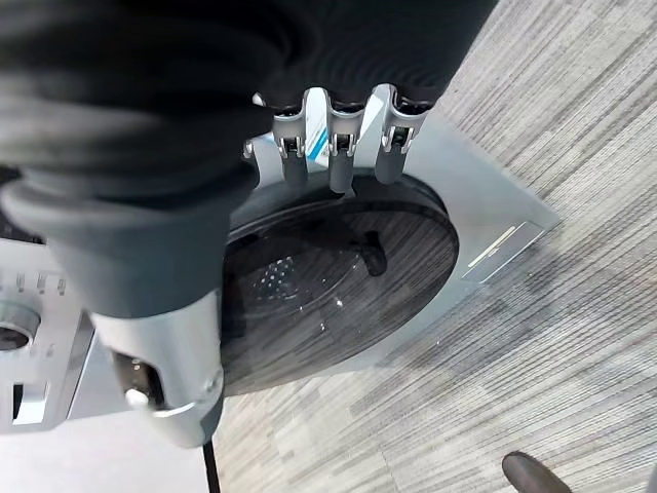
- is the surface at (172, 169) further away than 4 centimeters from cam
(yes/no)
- Yes
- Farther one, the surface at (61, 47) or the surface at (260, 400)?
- The surface at (260, 400)
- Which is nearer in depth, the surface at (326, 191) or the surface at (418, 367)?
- The surface at (326, 191)
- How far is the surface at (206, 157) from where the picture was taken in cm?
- 7.1 centimeters
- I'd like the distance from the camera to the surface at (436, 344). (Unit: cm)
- 69.3 centimeters
